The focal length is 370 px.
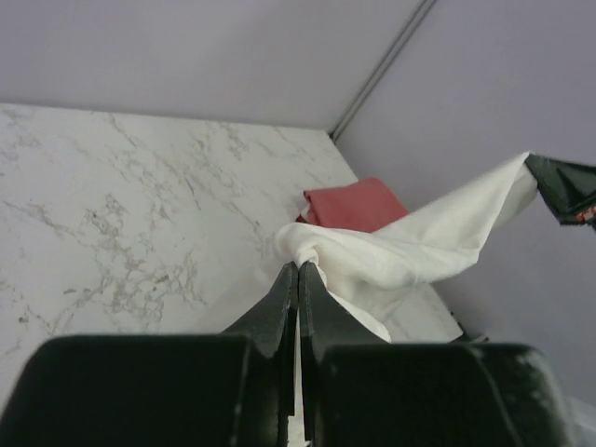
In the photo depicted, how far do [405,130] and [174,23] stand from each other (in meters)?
0.63

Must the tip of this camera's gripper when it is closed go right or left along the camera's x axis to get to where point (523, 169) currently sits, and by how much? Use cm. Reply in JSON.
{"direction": "right", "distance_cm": 26.9}

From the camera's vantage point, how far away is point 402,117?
1010 mm

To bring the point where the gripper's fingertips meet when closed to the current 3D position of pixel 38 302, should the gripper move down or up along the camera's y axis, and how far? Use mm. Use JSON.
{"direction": "down", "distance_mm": 83}

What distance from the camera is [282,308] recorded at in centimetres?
9.4

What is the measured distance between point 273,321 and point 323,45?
921 millimetres

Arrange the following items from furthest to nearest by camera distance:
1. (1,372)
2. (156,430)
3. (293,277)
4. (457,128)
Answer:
(457,128), (1,372), (293,277), (156,430)

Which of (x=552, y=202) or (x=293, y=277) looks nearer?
(x=293, y=277)

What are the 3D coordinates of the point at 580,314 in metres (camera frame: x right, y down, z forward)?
(0.579, 0.186, 0.752)

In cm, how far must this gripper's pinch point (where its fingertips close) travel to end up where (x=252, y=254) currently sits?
56.6

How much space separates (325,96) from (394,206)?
0.38 metres

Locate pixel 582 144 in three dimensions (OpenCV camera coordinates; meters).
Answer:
(0.555, -0.160, 0.717)

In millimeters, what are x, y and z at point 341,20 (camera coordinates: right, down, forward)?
(89, -478, 847)

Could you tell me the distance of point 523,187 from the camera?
0.44 meters

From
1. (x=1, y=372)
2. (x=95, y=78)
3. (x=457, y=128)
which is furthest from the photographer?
(x=457, y=128)

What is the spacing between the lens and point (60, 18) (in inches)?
22.89

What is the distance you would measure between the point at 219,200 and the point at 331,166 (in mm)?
401

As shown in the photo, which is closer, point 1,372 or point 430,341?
point 1,372

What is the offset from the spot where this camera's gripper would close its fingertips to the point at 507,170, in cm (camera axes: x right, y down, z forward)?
(24.3, -8.3, 27.9)

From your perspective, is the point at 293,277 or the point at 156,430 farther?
the point at 293,277

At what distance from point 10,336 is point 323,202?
22.12 inches

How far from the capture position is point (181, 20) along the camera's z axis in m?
0.68

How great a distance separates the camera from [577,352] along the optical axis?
0.76 metres

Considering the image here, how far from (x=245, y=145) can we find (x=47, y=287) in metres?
0.54

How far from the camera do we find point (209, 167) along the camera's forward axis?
0.80 meters

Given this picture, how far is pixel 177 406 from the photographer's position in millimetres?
30

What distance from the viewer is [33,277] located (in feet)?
1.62
